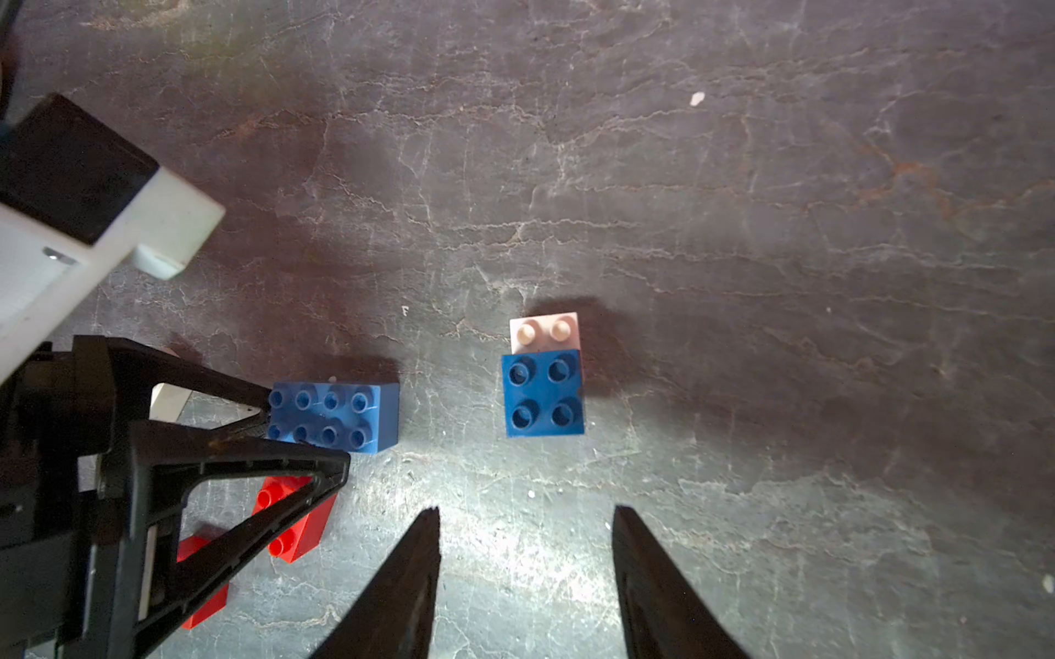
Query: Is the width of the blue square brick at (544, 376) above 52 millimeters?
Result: nope
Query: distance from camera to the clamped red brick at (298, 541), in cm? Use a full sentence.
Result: The z-distance from the camera to the clamped red brick at (298, 541) is 19.0 centimeters.
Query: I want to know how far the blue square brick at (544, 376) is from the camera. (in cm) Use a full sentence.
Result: In camera coordinates, the blue square brick at (544, 376) has a depth of 15.1 centimeters.
